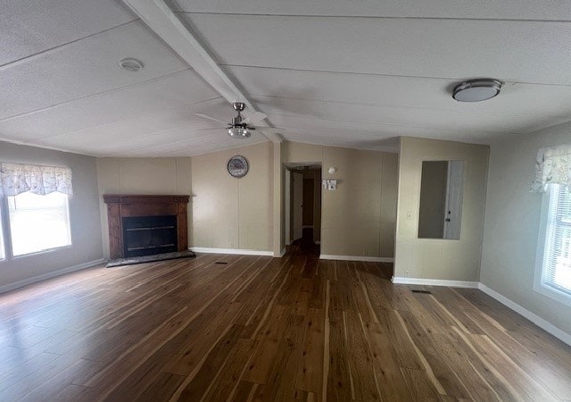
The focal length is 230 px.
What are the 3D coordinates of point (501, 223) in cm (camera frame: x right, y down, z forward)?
(306, 32, 325)

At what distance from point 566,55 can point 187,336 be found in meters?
3.67

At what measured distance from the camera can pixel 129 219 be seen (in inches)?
201

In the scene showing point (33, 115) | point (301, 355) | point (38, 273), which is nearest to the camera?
point (301, 355)

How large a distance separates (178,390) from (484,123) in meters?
4.00

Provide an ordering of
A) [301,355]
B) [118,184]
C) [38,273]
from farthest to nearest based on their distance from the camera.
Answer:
[118,184]
[38,273]
[301,355]

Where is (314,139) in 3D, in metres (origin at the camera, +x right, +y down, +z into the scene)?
(0.60, -1.27, 4.76)

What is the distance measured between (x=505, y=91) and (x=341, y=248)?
12.5 ft

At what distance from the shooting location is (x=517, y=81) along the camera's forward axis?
171cm

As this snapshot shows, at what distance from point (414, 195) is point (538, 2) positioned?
2974 mm

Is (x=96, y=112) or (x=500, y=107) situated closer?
(x=500, y=107)

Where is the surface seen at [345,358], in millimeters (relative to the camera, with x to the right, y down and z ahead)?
(542, 1419, 2070)

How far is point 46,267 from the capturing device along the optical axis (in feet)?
13.2

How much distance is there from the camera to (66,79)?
78.7 inches

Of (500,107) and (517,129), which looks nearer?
(500,107)

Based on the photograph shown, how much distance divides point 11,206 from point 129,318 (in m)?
2.91

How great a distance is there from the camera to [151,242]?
209 inches

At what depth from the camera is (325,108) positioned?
2791 millimetres

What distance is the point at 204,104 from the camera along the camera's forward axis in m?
2.91

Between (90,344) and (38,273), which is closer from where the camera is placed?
(90,344)

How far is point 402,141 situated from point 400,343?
2876mm

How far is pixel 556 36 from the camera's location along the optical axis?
48.9 inches

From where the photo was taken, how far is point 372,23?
1.31m
